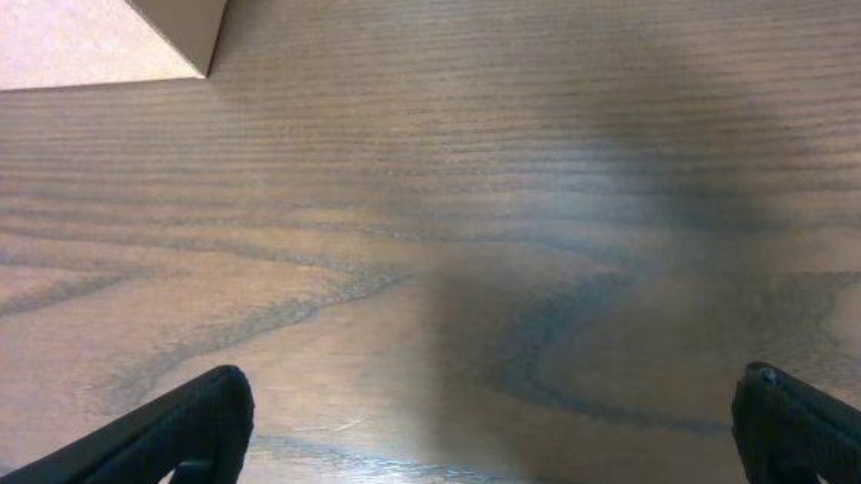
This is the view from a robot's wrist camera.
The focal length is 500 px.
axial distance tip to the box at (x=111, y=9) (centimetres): 13.8
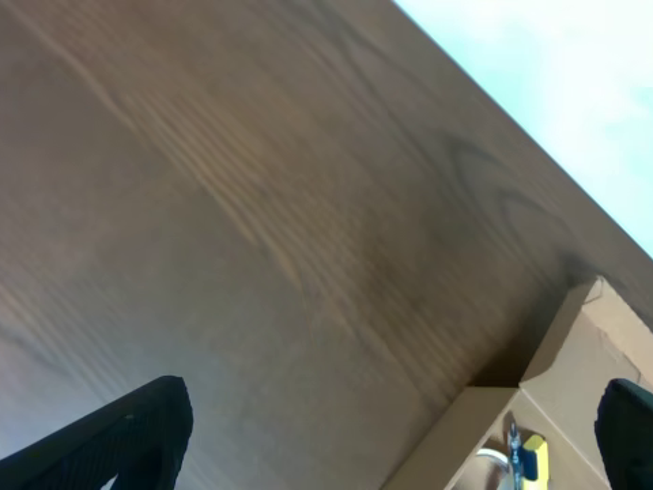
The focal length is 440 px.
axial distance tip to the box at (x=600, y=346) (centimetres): 25.9
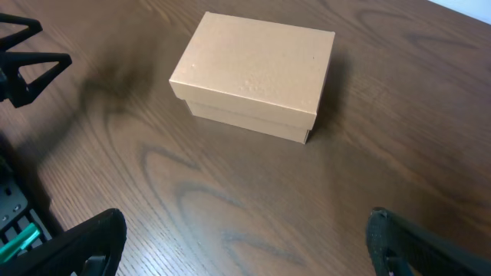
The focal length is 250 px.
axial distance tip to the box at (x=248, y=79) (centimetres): 24.4
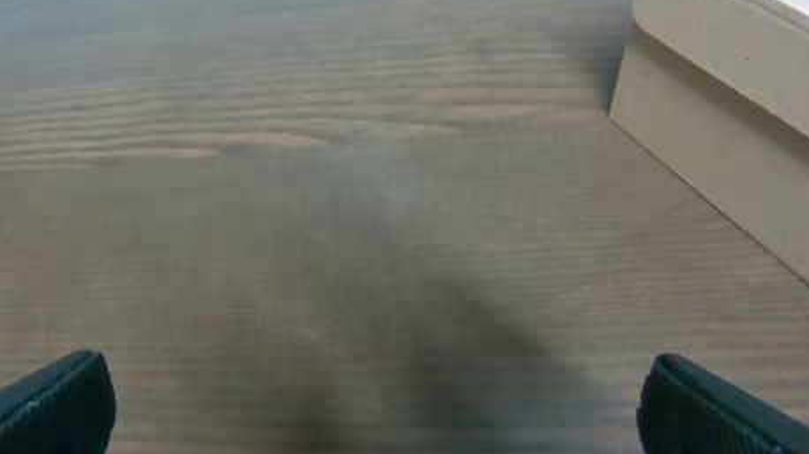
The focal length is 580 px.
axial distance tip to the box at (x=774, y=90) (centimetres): 13.2
